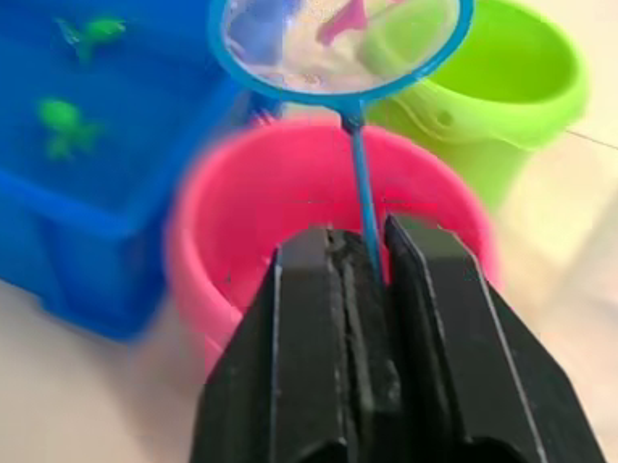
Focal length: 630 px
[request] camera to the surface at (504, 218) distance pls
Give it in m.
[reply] 0.340 meters from the camera.
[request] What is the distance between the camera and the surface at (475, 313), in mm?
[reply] I'd estimate 66 millimeters.
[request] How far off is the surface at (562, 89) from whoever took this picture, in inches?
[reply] 12.2 inches.
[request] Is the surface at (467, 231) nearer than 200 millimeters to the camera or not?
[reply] no
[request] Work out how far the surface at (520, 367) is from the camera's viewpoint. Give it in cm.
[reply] It's roughly 6.2 centimeters from the lens.
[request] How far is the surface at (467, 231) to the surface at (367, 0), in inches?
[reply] Close to 4.1 inches.
